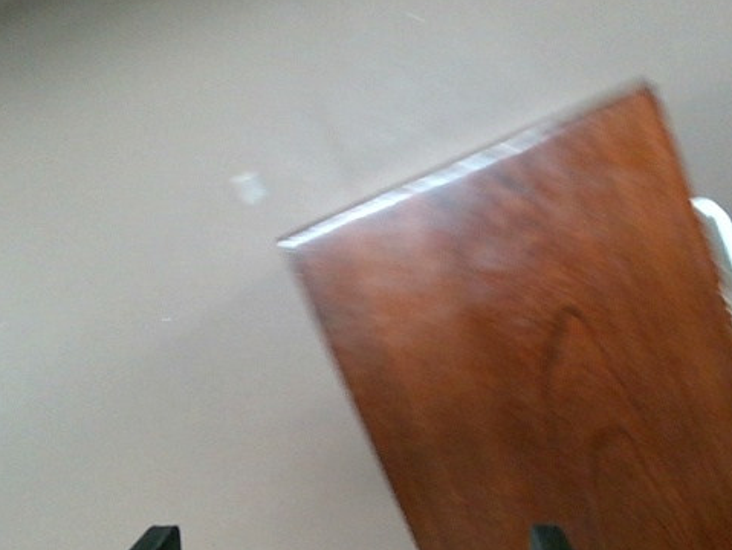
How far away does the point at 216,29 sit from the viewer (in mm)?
600

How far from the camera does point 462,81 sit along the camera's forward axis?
22.75 inches

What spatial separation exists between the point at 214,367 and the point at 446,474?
320 millimetres

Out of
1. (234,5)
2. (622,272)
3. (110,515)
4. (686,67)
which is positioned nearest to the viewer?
(622,272)

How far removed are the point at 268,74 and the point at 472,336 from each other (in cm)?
35.8

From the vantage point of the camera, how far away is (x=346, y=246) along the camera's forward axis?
1.289 feet

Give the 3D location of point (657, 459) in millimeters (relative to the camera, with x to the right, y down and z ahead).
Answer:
(196, 123, 380)

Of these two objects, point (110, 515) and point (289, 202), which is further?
point (110, 515)

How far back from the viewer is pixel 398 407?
39.7 cm

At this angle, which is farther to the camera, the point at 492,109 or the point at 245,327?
the point at 245,327

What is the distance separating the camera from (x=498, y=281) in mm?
383

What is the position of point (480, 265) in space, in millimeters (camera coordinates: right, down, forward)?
(74, -6, 384)

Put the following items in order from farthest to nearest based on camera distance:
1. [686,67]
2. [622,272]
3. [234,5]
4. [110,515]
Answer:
[110,515]
[234,5]
[686,67]
[622,272]

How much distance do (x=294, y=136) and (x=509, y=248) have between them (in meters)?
0.298

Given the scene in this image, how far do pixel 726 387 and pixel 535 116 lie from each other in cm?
31.1

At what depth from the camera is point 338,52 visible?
589 mm

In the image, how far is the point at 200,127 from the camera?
24.01 inches

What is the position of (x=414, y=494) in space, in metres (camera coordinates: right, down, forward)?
(0.034, 0.152, 0.400)

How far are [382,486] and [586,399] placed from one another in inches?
12.06

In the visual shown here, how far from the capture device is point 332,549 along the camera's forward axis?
0.632 m

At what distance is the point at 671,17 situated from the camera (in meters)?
0.550

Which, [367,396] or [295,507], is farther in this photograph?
[295,507]

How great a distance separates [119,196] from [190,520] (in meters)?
0.358
